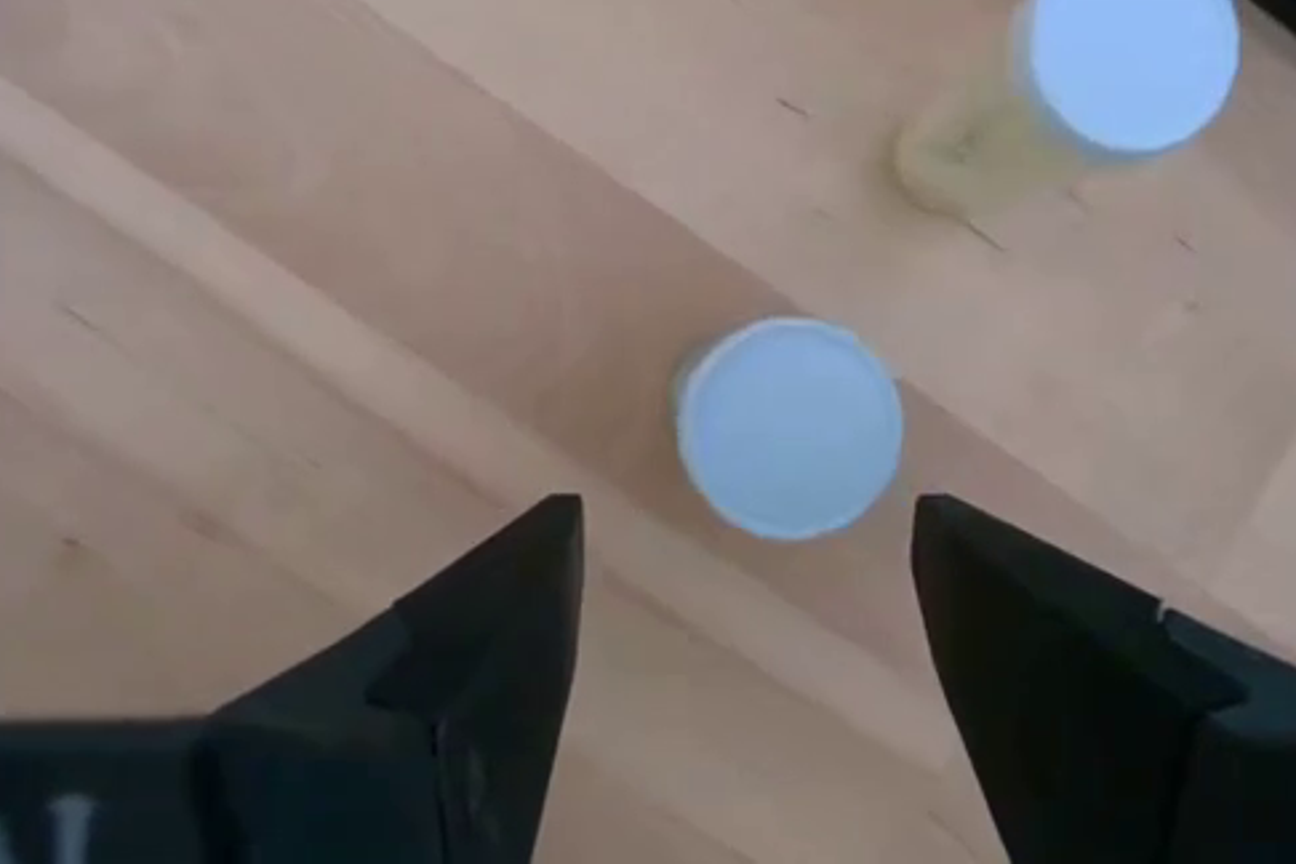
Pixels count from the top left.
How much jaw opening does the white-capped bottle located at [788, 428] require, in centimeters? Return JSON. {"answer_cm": 2.6}
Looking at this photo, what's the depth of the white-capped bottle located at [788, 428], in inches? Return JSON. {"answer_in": 3.9}
